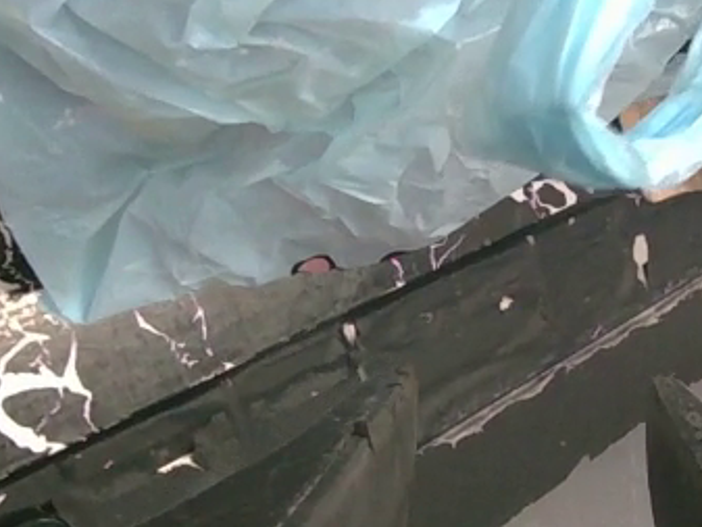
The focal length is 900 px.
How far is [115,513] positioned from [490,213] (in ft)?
0.590

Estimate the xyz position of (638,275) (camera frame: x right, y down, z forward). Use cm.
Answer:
(14.3, 0.6, 43.0)

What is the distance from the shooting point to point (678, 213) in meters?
0.443

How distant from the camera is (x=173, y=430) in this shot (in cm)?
31.5

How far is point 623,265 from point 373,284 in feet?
0.469

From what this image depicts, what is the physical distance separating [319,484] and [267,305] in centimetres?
23.4

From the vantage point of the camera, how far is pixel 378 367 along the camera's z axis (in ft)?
1.168

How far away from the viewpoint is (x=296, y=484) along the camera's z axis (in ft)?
0.315

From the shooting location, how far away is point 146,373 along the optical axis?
30.7 centimetres

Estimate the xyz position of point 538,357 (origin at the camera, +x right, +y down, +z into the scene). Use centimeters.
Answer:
(8.5, 4.2, 39.8)

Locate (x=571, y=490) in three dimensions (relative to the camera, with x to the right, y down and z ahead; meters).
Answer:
(0.105, 0.109, 0.417)

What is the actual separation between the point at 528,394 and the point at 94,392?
185mm

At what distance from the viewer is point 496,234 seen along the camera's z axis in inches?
14.92

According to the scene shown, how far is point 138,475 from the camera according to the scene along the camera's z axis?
30.9 centimetres

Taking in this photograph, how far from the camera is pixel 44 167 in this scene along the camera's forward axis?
237mm

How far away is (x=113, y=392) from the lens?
302 mm

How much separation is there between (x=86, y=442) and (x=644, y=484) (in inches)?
11.12
